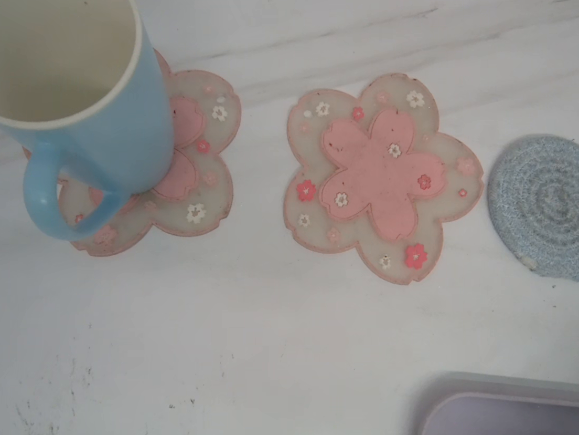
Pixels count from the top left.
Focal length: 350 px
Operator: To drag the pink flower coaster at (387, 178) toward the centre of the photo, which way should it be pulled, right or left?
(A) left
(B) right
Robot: (A) left
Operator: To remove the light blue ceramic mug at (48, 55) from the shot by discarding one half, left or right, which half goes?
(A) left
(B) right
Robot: (A) left
